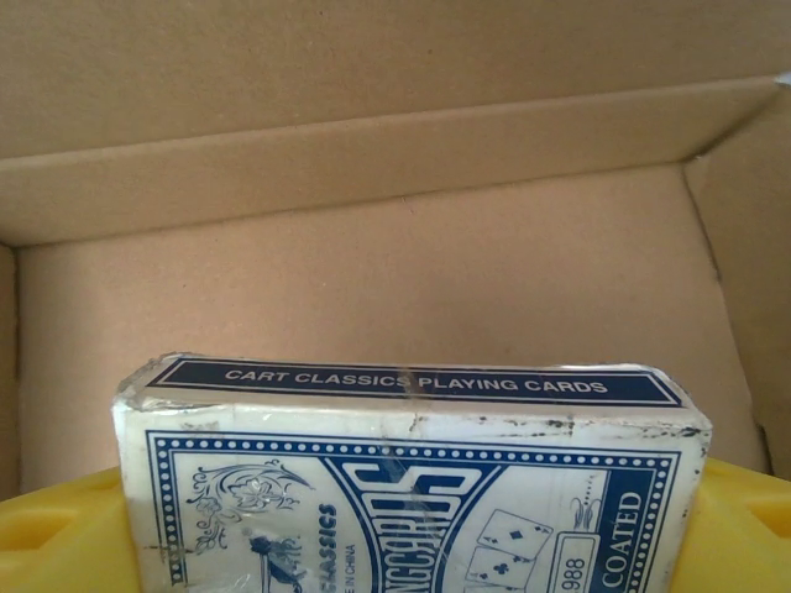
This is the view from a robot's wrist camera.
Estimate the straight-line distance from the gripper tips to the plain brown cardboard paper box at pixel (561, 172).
14.9 cm.

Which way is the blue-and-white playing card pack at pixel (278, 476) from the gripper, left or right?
Left.

